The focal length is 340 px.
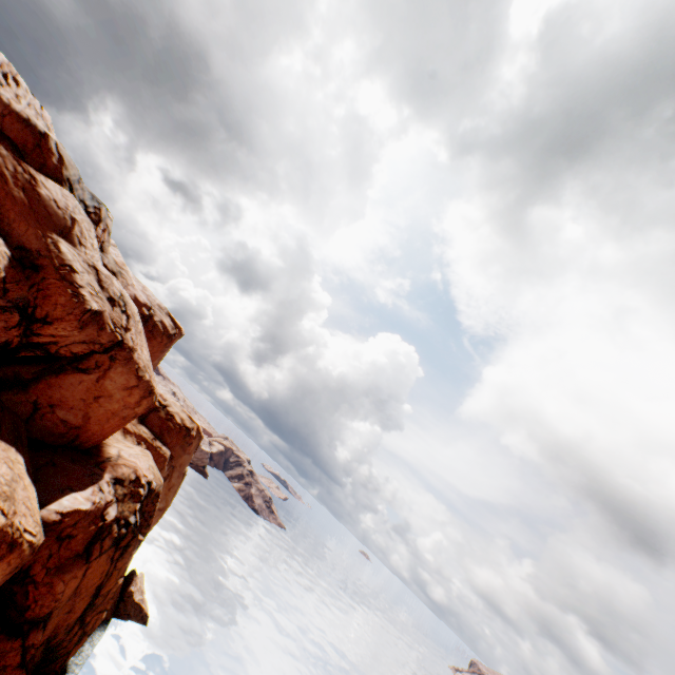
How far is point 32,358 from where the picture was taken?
24.8 metres

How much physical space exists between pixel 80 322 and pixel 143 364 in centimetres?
770

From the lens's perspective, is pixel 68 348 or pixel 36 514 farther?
pixel 68 348

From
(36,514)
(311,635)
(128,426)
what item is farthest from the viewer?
(311,635)

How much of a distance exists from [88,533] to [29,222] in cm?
2266

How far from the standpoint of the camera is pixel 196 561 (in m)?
64.1

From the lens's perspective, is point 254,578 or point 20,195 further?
point 254,578

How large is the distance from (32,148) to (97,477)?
2588 cm

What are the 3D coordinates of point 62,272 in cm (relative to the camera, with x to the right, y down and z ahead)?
(-1973, -466, 2423)

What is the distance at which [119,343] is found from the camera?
28844 millimetres

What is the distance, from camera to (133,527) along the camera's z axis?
94.7 feet

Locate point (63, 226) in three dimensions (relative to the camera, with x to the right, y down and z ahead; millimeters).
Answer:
(-20882, -8489, 25750)

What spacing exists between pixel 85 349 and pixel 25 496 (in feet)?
35.3

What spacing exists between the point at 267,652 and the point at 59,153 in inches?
2935

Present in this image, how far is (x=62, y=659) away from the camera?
28.2 meters

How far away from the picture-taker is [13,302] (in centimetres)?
2180

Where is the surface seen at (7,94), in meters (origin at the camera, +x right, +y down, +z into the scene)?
(-27.73, -20.45, 28.39)

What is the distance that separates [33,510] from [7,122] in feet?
86.5

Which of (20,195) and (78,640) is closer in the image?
(20,195)

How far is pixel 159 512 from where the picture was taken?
5034 cm

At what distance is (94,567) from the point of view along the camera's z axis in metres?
25.7

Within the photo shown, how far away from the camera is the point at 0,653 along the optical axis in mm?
20734

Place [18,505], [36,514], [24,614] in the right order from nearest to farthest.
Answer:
[18,505] → [36,514] → [24,614]
